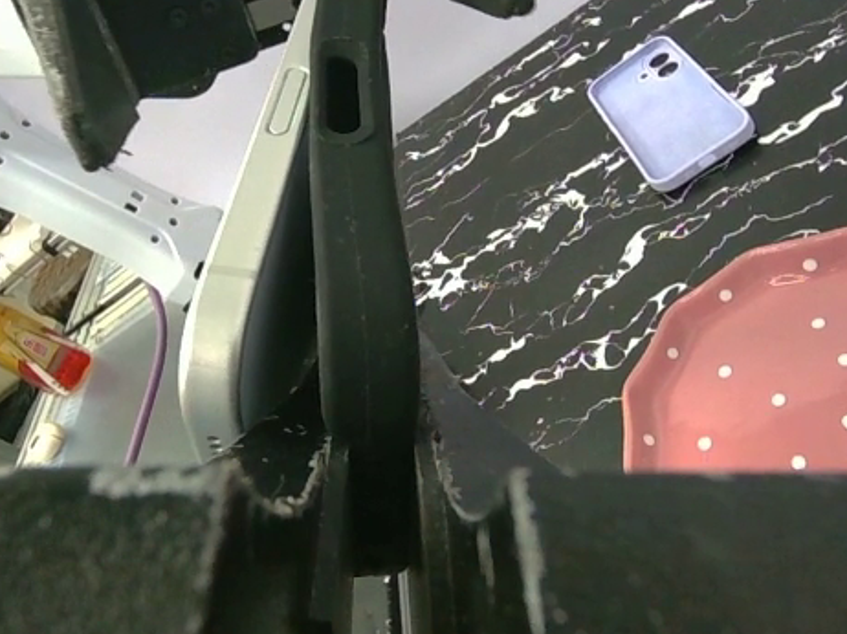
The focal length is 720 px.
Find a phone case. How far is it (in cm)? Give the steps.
Location: (673, 120)
Endpoints: (622, 143), (713, 80)
Span in the image = √((713 − 622)² + (143 − 80)²) = 111 px
Actual span ≈ 7.5 cm
Depth = focal length × actual span ÷ span in the image = 720 × 7.5 ÷ 111 = 48.6 cm
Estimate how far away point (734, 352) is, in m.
0.375
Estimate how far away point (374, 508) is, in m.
0.091
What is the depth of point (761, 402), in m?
0.352
